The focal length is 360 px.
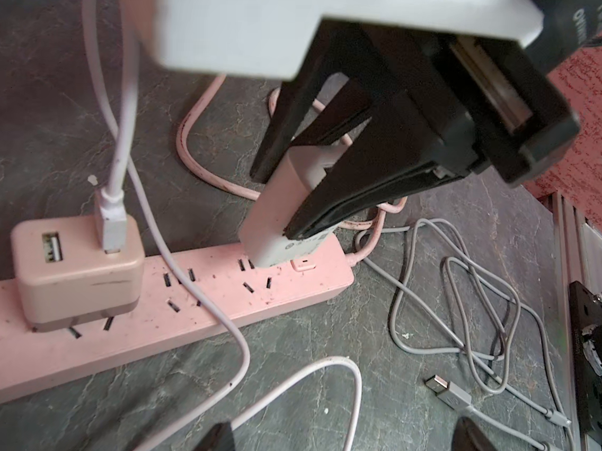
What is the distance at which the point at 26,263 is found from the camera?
0.137m

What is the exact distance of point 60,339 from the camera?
0.549 feet

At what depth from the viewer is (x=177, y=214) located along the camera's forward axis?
256 millimetres

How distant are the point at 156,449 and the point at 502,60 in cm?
21.1

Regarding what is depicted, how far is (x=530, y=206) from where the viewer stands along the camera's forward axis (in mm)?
513

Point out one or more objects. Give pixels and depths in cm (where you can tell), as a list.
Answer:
- USB charger block (80, 278): 14.2 cm
- pale adapter (278, 234): 16.4 cm
- white cable (111, 216)

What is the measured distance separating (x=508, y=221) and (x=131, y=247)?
0.468 m

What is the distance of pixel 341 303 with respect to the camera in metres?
0.273

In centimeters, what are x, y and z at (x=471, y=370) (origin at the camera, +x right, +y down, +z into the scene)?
(14.4, 11.4, 28.2)

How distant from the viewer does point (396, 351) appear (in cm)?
27.2

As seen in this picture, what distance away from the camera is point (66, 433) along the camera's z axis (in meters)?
0.174

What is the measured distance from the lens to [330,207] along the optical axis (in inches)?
5.29

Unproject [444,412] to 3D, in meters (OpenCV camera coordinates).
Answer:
(0.112, 0.135, 0.261)

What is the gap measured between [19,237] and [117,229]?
3.4 centimetres

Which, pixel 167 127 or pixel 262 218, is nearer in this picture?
pixel 262 218

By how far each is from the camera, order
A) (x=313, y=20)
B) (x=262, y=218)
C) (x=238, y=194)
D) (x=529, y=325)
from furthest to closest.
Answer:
1. (x=529, y=325)
2. (x=238, y=194)
3. (x=262, y=218)
4. (x=313, y=20)

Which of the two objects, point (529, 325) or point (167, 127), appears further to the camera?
point (529, 325)

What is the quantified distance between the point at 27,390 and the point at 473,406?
29.0 cm
